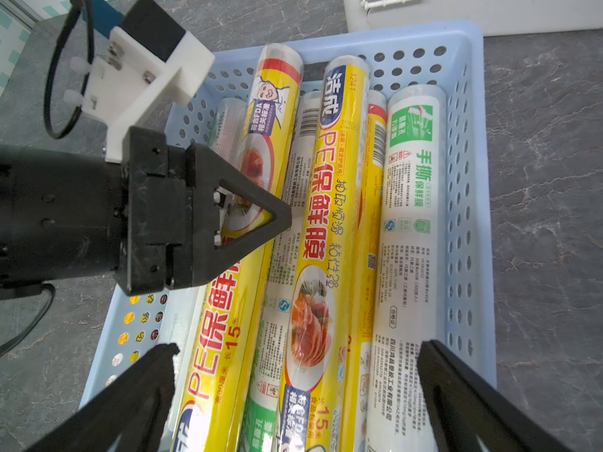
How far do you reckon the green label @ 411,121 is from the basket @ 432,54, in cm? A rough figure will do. 5 centimeters
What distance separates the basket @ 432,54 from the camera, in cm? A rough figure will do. 20 centimeters
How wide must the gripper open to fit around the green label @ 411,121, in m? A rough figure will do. 0.03 meters
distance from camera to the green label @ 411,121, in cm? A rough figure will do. 21 centimeters
